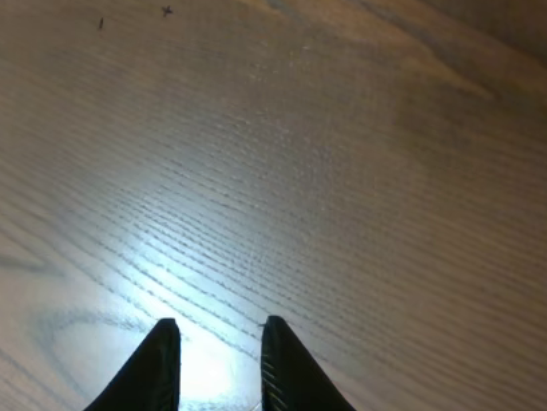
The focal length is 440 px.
Point (298, 387) has a depth from the camera of 2.6 inches.
Of point (83, 252) and point (387, 85), the camera is farther from point (83, 252).
The z-distance from the camera to point (7, 193) is 9.6 inches.
Point (270, 301) is at a depth of 9.2 inches.
In this photo, of point (121, 382) and point (353, 106), the more distant one is point (353, 106).
Going straight from point (298, 387) to point (7, 193) covers 9.6 inches.
